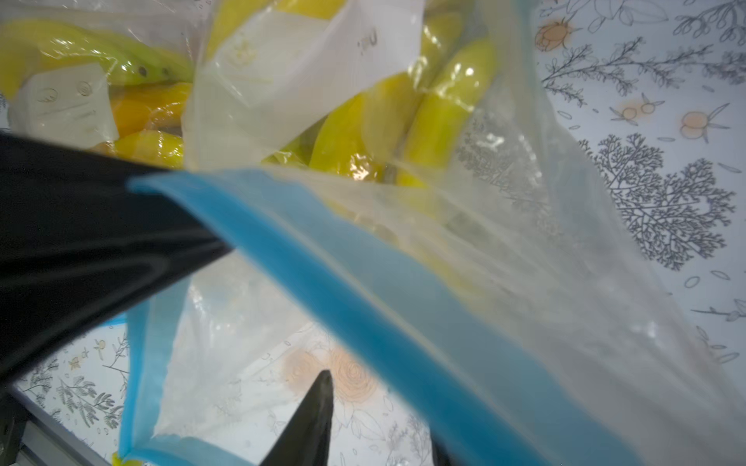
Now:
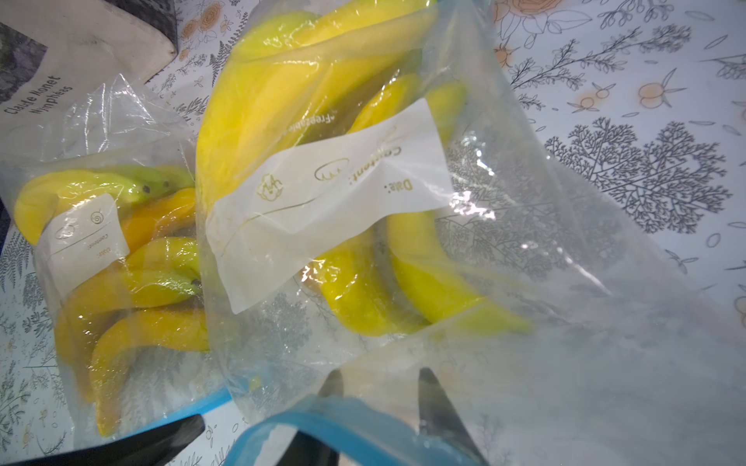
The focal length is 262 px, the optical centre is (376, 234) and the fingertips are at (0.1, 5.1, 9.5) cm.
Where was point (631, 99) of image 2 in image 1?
[673, 123]
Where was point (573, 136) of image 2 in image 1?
[603, 145]
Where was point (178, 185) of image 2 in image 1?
[179, 76]
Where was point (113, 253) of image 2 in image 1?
[100, 133]
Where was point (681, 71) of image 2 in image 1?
[732, 108]
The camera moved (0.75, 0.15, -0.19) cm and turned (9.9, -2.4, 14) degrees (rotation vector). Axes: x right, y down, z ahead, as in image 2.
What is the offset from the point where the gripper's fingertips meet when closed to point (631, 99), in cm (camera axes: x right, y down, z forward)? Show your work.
Match in image 1: (673, 123)
Lens distortion: small, but non-square pixels can throw off triangulation
Estimated depth ~ 15.5 cm
Right of the camera ~ 15.2 cm
Down from the camera ~ -7.5 cm
Offset = (right, down, depth) - fingertips = (15.2, -7.5, 15.5) - (0.1, 5.1, 9.5) = (15.1, -12.6, 6.0) cm
Would the fingertips close on that exact spot? no
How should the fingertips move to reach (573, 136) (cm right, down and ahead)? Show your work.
Match in image 1: (603, 145)
Lens distortion: small, but non-square pixels can throw off triangulation
Estimated depth ~ 16.3 cm
Right of the camera ~ 12.3 cm
Down from the camera ~ -5.7 cm
Offset = (right, down, depth) - fingertips = (12.3, -5.7, 16.3) - (0.1, 5.1, 9.5) = (12.2, -10.8, 6.8) cm
Would the fingertips close on that exact spot? no
